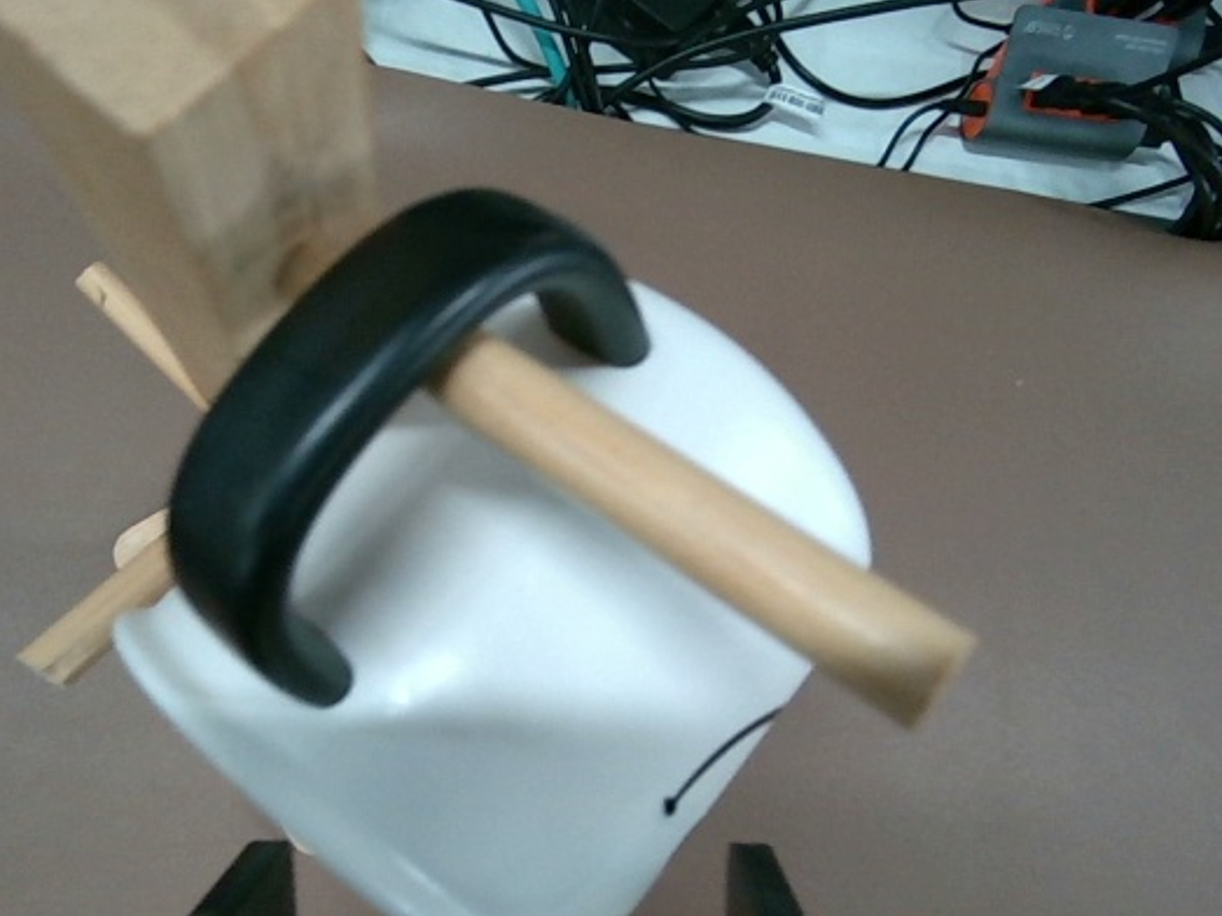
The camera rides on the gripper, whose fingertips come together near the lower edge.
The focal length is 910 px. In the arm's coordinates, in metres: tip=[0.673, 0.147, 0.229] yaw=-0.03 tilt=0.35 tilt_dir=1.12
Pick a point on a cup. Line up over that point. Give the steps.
Cup: at (515, 720)
Where the gripper would land: (509, 906)
Offset right in the picture ≈ -0.004 m
Offset up in the picture ≈ 0.029 m
Picture right, in the arm's axes = (cos(yaw), sin(yaw)) = (cos(-0.03), sin(-0.03)) = (1.000, -0.030)
Picture up, in the arm's axes = (-sin(yaw), cos(yaw)) = (0.030, 1.000)
Move = offset right × picture right + offset up × picture up = -0.004 × (1.000, -0.030) + 0.029 × (0.030, 1.000) = (-0.003, 0.029) m
New position = tip + move = (0.673, 0.147) + (-0.003, 0.029) = (0.670, 0.176) m
Distance to move = √((-0.003)² + 0.029²) = 0.029 m
Lined up already (within 0.02 m)? 0.029 ≥ 0.02, so no
